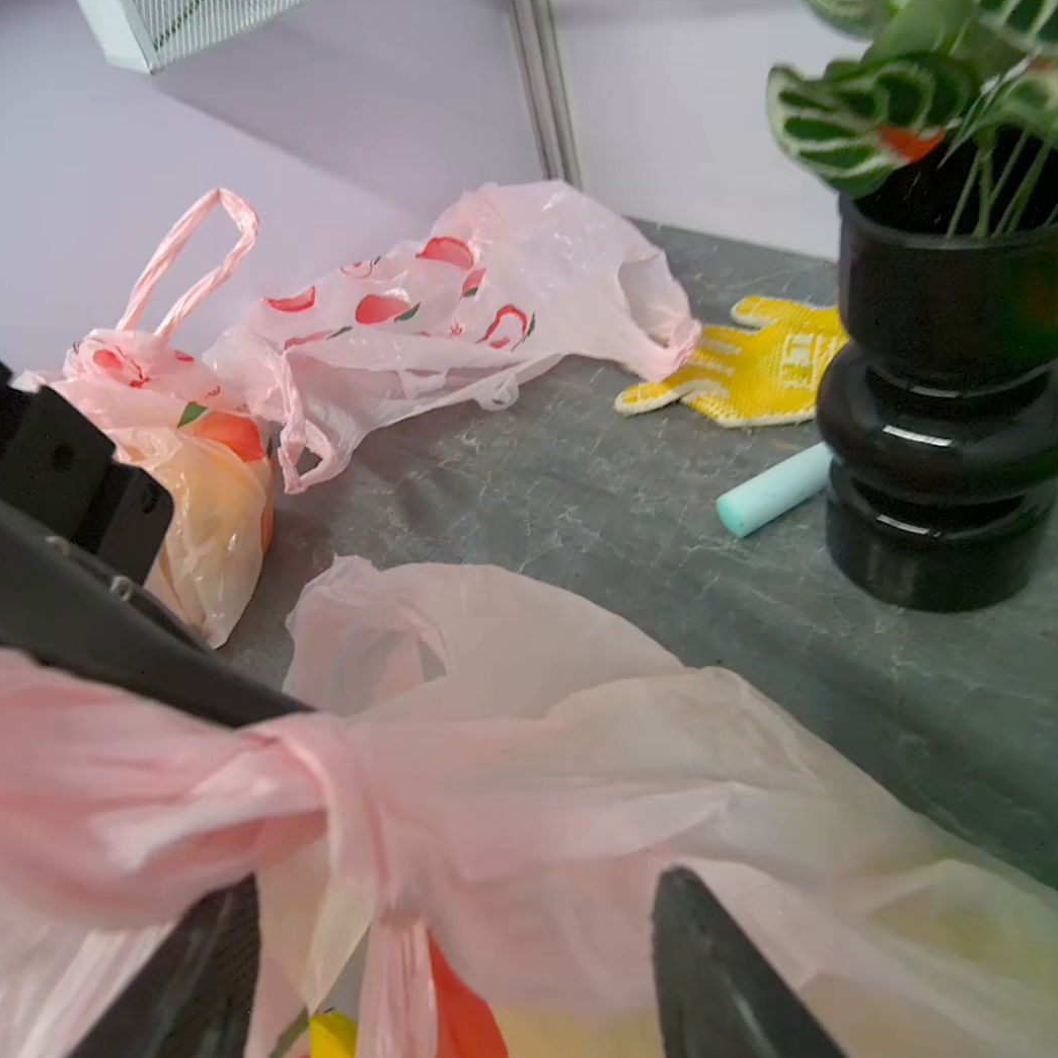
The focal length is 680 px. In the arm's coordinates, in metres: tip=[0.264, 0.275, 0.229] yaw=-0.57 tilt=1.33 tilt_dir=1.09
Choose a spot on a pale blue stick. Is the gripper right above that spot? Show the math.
Pale blue stick: at (791, 482)
Where the gripper would land: below the picture
Offset right in the picture ≈ 0.136 m
Offset up in the picture ≈ 0.272 m
Picture right, in the arm's axes = (cos(yaw), sin(yaw)) = (cos(-0.57), sin(-0.57)) = (0.842, -0.540)
Picture up, in the arm's axes = (-sin(yaw), cos(yaw)) = (0.540, 0.842)
Move = offset right × picture right + offset up × picture up = 0.136 × (0.842, -0.540) + 0.272 × (0.540, 0.842) = (0.261, 0.156) m
Target = tip + move = (0.264, 0.275) + (0.261, 0.156) = (0.525, 0.431) m
Length of the move = √(0.261² + 0.156²) = 0.304 m
Lined up (within 0.02 m)? 0.304 ≥ 0.02, so no
